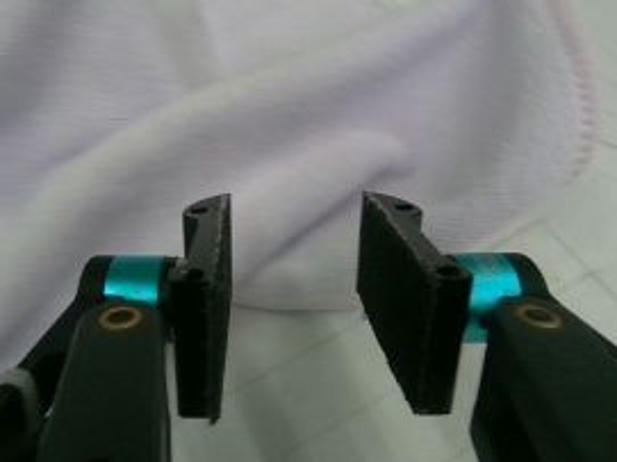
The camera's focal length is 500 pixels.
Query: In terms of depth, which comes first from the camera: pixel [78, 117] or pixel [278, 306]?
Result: Pixel [278, 306] sits closer.
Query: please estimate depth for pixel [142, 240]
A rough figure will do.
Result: About 0.13m.
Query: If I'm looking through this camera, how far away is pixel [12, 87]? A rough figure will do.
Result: Approximately 0.16m.
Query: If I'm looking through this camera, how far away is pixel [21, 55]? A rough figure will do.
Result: Looks like 0.16m.
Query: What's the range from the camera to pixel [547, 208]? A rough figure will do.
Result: The camera is 0.15m from pixel [547, 208].
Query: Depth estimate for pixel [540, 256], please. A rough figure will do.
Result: 0.14m from the camera.
